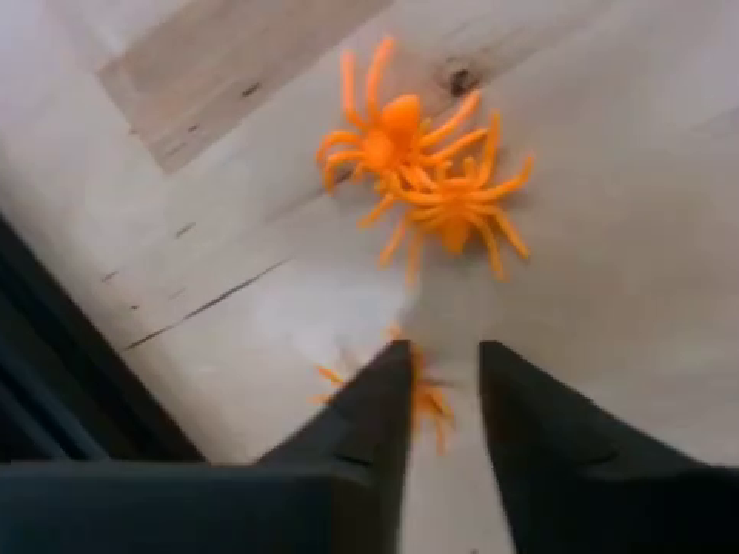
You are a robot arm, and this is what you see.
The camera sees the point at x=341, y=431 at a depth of 6.6 cm.
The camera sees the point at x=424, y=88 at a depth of 8.2 cm.
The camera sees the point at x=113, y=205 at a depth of 11.1 cm.
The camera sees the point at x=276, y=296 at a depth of 10.9 cm.
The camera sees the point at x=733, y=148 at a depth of 7.1 cm.
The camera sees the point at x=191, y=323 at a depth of 11.9 cm.
